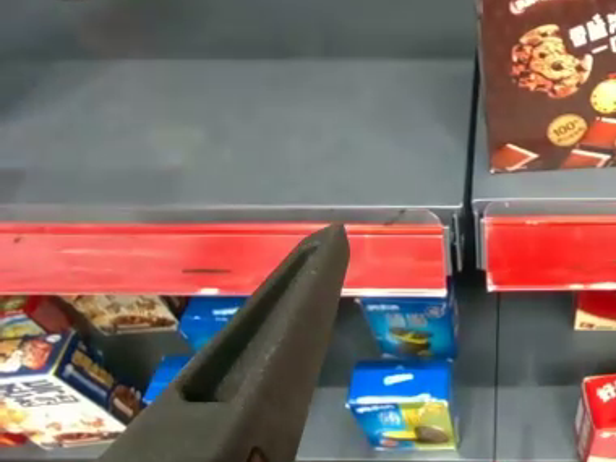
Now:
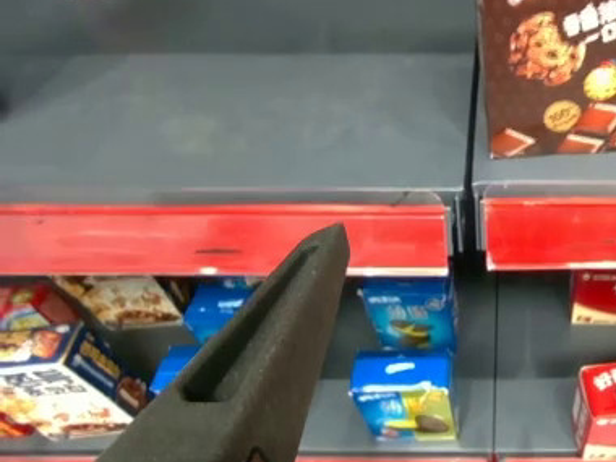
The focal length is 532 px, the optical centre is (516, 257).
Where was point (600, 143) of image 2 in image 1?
[607, 157]
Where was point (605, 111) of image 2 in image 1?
[613, 124]
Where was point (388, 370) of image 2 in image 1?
[386, 381]
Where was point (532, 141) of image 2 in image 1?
[535, 156]
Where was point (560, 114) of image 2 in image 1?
[565, 127]
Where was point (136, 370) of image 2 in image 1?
[131, 378]
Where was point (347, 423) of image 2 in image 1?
[345, 433]
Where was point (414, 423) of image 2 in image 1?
[413, 434]
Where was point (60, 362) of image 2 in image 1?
[51, 372]
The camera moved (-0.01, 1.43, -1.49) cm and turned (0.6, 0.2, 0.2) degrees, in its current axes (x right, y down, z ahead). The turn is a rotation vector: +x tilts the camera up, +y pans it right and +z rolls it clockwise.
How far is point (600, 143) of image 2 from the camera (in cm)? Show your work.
Match in image 1: (607, 157)
Lens distortion: small
Without the rotation = (607, 157) rotated by (-0.6, -0.2, -0.2) degrees = (605, 163)
Disparity in y = 163 - 143 = 20 px
Pixels from centre = 163 - 257 = -94 px
Depth = (focal length · move down - pixels from centre · move ahead) / disparity = (532 · 1.43 - (-94) · (-1.49)) / 20 = (760.76 - 140.06) / 20 = 620.7 / 20 = 31.0 cm
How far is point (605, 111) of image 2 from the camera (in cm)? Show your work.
Match in image 1: (613, 124)
Lens distortion: small
Without the rotation = (613, 124) rotated by (-0.6, -0.2, -0.2) degrees = (610, 130)
Disparity in y = 130 - 111 = 19 px
Pixels from centre = 130 - 257 = -127 px
Depth = (focal length · move down - pixels from centre · move ahead) / disparity = (532 · 1.43 - (-127) · (-1.49)) / 19 = (760.76 - 189.23) / 19 = 571.53 / 19 = 30.1 cm
